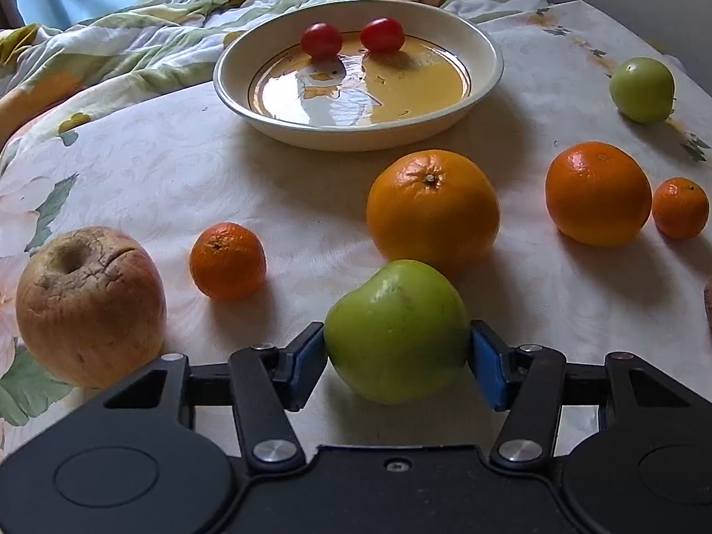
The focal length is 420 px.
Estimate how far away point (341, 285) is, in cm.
18.7
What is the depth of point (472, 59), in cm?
28.6
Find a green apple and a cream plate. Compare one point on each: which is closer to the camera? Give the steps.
Green apple: at (398, 336), depth ≈ 12.1 cm
Cream plate: at (361, 100), depth ≈ 26.8 cm
Compare the depths: 12.1 < 26.8
Closer: green apple
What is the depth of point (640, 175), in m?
0.182
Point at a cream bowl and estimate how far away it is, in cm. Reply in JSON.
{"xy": [240, 62], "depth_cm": 27.2}
